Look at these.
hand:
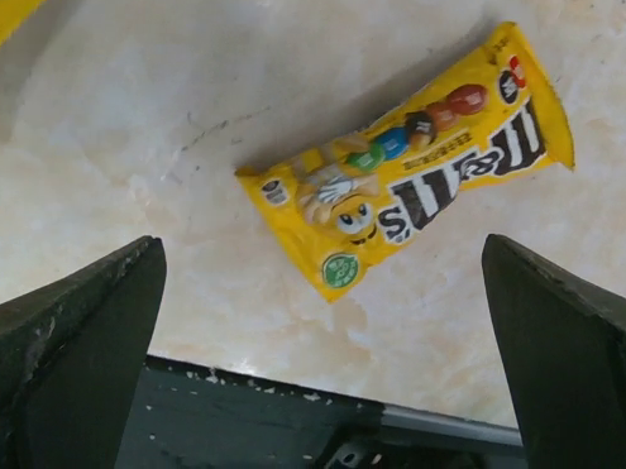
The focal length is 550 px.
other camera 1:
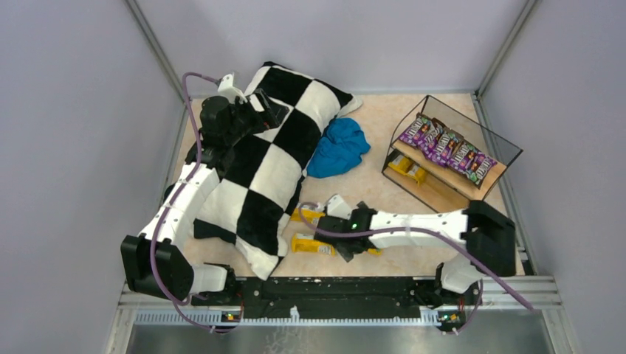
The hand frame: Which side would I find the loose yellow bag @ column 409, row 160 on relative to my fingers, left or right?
Right.
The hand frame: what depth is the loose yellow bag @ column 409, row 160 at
0.189 m.
